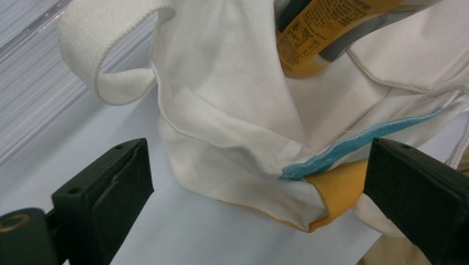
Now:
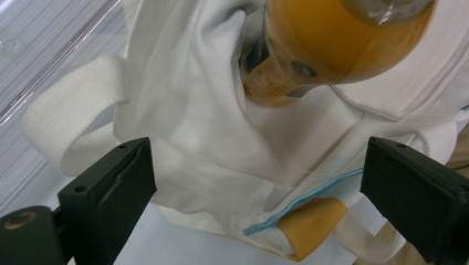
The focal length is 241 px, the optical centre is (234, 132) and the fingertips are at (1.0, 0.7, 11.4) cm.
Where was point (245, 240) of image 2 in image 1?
[261, 209]
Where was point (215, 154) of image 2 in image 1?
[242, 109]
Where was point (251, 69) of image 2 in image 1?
[284, 26]
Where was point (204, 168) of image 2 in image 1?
[230, 121]
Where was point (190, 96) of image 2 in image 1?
[222, 47]
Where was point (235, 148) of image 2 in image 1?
[266, 101]
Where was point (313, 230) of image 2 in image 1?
[347, 187]
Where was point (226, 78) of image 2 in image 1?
[267, 20]
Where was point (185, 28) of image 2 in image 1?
out of view
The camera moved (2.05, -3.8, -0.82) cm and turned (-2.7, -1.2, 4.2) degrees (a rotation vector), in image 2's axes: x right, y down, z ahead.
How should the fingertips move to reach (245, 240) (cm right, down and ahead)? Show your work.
Same point in image 1: (261, 209)
Lens distortion: small
Without the rotation = (261, 209) rotated by (2.7, 1.2, -4.2) degrees = (271, 195)
Shift in y = 195 - 240 = -45 px
Pixels from centre = 195 - 132 = 63 px
Depth = (focal length * move down - pixels from centre * move ahead) / shift = (241 * (-3.8) - 63 * (-0.82)) / (-45) = (-915.8 - (-51.66)) / (-45) = -864.14 / (-45) = 19.2 cm
Right of the camera = (x - centre x) * depth / focal length = (245 - 234) * 19.2 / 241 = 0.9 cm
Down from the camera = (y - centre y) * depth / focal length = (240 - 132) * 19.2 / 241 = 8.6 cm
From the fingertips = (right, down, depth) - fingertips = (0.9, 8.6, 19.2) - (1.0, 0.7, 11.4) = (-0.1, 7.9, 7.8) cm
Between the fingers? no
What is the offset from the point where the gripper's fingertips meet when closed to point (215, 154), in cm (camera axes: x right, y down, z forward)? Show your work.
Same point in image 1: (242, 109)
Lens distortion: small
Without the rotation = (242, 109) rotated by (2.7, 1.2, -4.2) degrees = (245, 97)
Shift in y = 97 - 154 = -57 px
Pixels from centre = 97 - 132 = -35 px
Depth = (focal length * move down - pixels from centre * move ahead) / shift = (241 * (-3.8) - (-35) * (-0.82)) / (-57) = (-915.8 - 28.7) / (-57) = -944.5 / (-57) = 16.6 cm
Right of the camera = (x - centre x) * depth / focal length = (215 - 234) * 16.6 / 241 = -1.3 cm
Down from the camera = (y - centre y) * depth / focal length = (154 - 132) * 16.6 / 241 = 1.5 cm
From the fingertips = (right, down, depth) - fingertips = (-1.3, 1.5, 16.6) - (1.0, 0.7, 11.4) = (-2.3, 0.8, 5.2) cm
Between the fingers? no
